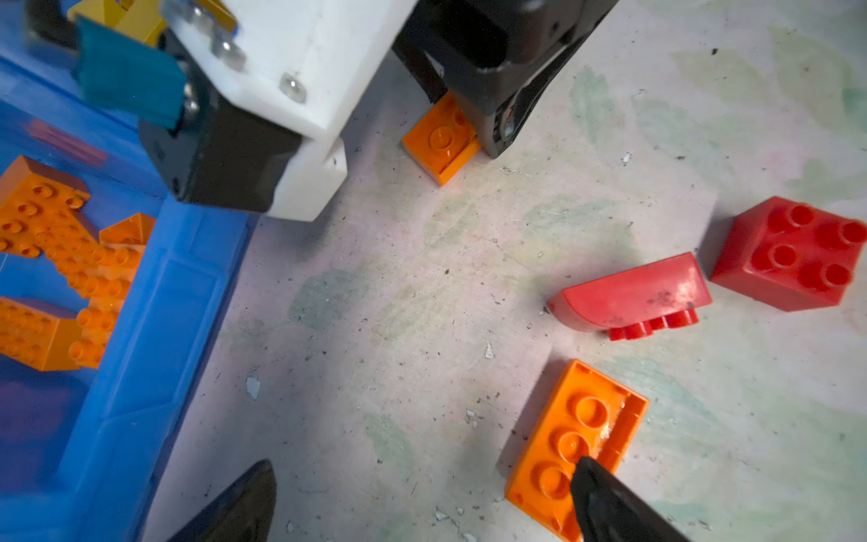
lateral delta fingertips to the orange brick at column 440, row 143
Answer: 8 mm to the right
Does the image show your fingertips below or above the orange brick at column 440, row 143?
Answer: below
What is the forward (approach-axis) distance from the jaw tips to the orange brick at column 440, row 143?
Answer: 103 mm
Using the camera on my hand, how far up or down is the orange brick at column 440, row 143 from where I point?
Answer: 80 mm up
